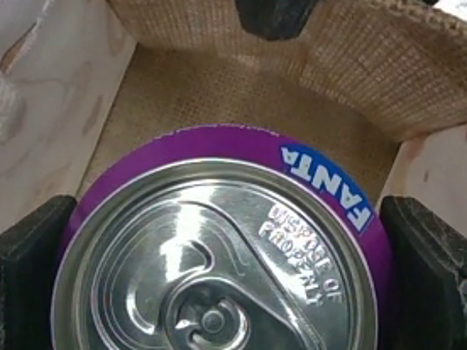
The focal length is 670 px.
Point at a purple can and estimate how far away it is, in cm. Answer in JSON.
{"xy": [222, 325], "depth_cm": 10.8}
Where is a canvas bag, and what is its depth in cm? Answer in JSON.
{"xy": [366, 65], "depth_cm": 18.9}
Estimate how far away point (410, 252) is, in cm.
11.8
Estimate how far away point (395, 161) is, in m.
0.267
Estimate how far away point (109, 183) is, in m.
0.113
